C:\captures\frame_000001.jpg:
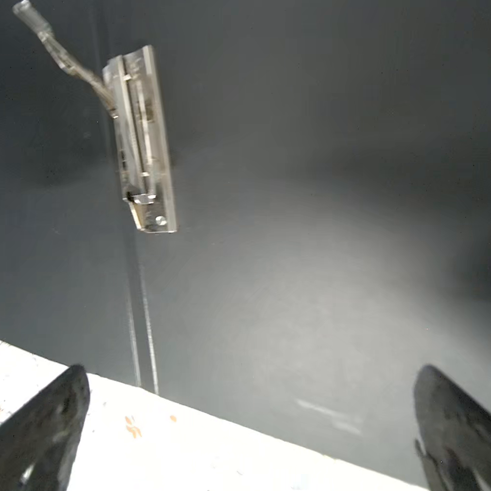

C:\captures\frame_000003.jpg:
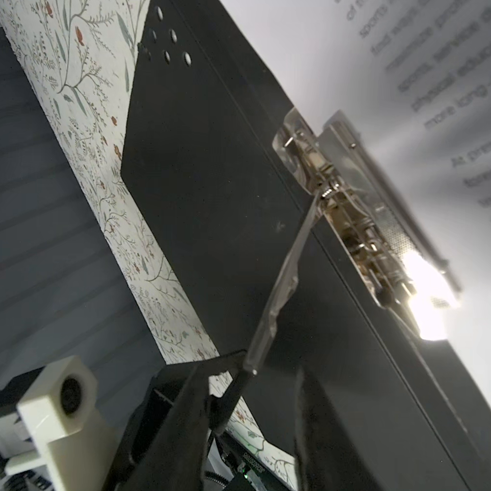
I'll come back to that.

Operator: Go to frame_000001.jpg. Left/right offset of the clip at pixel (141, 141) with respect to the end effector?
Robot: It comes to 6.6 cm left.
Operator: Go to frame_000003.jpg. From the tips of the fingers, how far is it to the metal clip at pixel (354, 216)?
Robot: I estimate 6.9 cm.
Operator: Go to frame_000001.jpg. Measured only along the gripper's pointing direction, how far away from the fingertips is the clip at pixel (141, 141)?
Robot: About 13.2 cm.
